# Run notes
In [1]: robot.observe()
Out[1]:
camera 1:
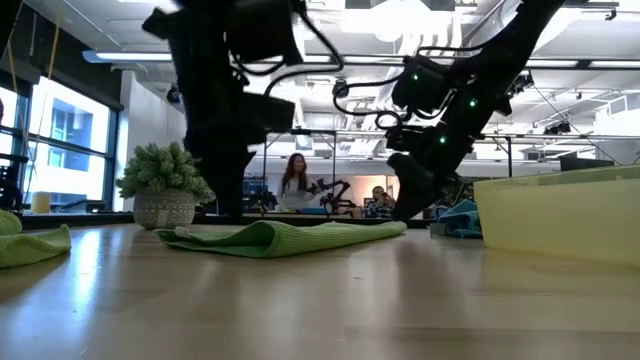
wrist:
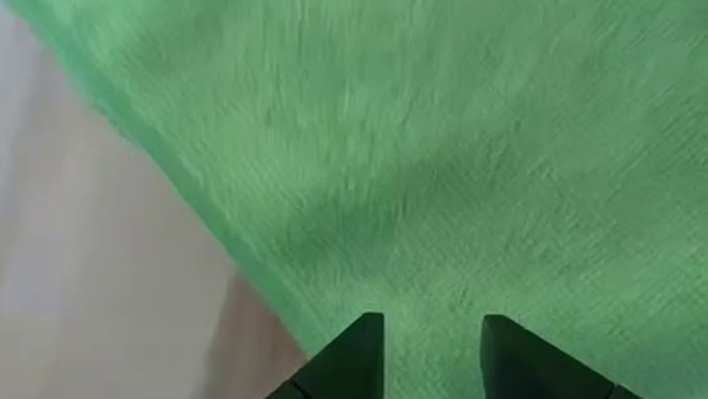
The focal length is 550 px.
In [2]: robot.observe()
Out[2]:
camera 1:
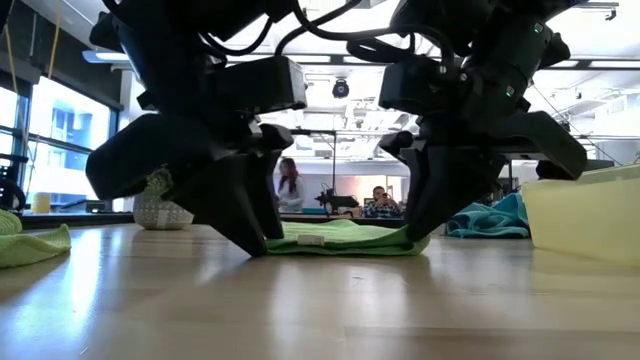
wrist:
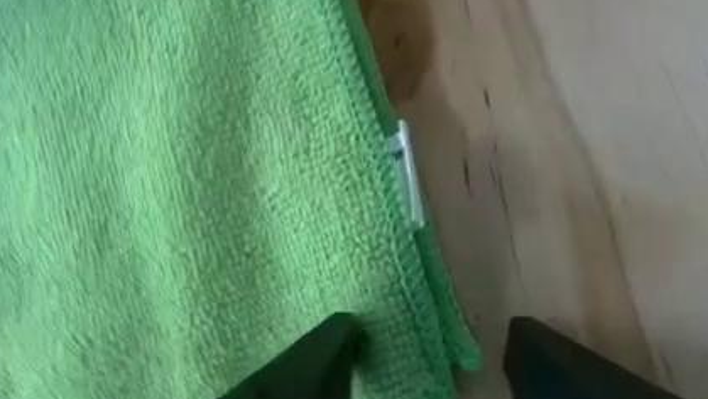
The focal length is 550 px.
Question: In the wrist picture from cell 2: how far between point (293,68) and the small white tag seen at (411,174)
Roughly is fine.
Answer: About 3 cm.

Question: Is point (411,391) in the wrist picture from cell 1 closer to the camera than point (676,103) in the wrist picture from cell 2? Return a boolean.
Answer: False

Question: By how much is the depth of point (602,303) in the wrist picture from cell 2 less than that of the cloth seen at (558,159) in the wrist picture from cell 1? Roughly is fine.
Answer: 3 cm.

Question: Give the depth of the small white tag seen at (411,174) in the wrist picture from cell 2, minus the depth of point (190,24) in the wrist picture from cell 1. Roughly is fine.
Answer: -5 cm.

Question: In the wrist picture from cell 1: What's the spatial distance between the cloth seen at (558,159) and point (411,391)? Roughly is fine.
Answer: About 7 cm.

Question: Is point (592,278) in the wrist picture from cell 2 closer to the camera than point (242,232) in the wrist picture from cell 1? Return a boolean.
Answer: True

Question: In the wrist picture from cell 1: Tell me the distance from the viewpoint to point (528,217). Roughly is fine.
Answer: About 13 cm.

